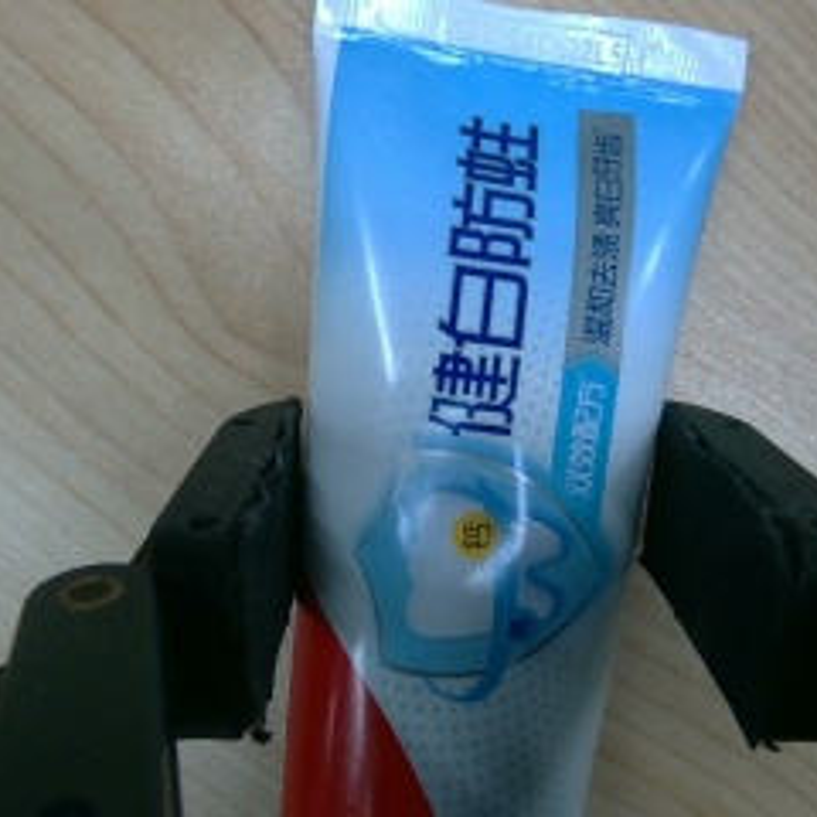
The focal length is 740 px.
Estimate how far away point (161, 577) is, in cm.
6.6
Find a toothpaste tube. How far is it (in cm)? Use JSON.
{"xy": [529, 127], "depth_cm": 8.2}
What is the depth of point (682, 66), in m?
0.099
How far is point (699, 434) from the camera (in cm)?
8.3
